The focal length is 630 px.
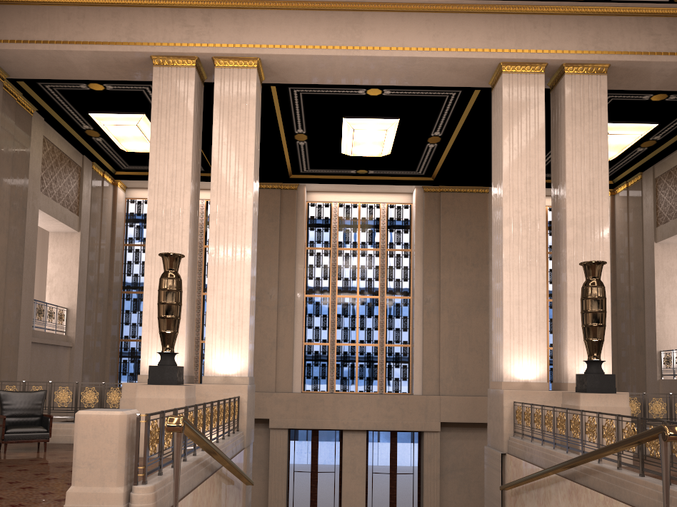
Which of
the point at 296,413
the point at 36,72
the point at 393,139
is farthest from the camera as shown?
the point at 296,413

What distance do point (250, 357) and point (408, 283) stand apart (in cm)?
826

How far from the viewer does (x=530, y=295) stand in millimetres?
10149

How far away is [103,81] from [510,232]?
25.2ft

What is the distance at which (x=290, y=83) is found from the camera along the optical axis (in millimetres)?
11693

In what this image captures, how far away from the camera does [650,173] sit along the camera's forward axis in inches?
618

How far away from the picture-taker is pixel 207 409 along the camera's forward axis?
7045 mm

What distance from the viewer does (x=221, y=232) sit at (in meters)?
10.3

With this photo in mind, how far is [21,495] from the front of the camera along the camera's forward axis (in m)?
5.31

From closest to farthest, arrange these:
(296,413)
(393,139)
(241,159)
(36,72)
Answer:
(241,159), (36,72), (393,139), (296,413)

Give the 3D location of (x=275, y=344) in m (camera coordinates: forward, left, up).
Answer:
(16.57, 1.68, -2.41)

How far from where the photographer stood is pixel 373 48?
10737 mm

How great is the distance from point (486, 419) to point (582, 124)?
8.24 meters

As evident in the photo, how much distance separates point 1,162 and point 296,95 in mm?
5516

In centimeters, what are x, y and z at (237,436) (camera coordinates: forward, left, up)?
(875, 145, -262)

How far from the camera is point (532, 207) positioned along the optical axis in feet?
34.2

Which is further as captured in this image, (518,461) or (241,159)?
(241,159)

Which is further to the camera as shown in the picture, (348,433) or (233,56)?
(348,433)

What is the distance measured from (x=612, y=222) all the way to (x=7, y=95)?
1467 centimetres

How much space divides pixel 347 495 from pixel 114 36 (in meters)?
11.6

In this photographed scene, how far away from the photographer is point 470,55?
10736 mm

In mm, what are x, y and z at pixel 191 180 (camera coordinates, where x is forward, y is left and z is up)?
(10498, 2405, 1191)

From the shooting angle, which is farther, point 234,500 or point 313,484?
point 313,484
